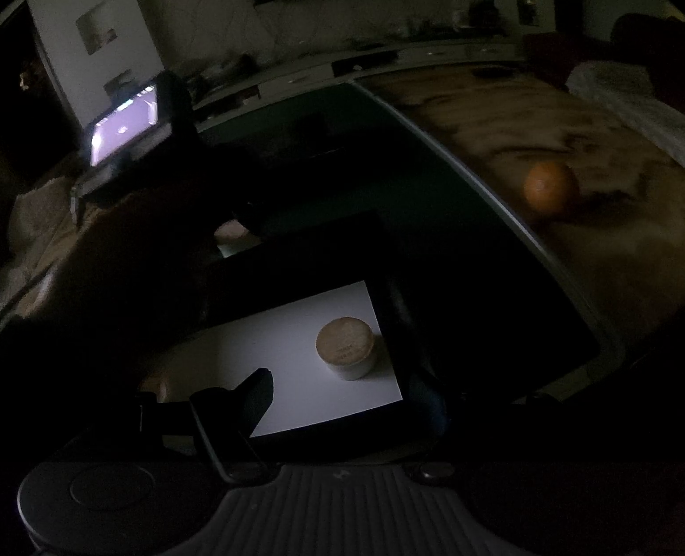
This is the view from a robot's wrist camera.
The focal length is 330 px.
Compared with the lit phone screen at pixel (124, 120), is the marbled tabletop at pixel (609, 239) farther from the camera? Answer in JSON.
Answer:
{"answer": true}
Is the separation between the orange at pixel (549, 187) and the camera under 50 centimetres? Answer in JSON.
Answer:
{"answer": true}
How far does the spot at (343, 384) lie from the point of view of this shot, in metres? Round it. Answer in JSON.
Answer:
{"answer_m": 0.22}
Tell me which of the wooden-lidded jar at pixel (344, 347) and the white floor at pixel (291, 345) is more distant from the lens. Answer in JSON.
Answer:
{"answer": "white floor"}
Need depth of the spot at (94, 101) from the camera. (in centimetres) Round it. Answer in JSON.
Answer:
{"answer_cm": 154}
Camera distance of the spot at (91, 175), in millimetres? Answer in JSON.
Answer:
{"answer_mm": 165}
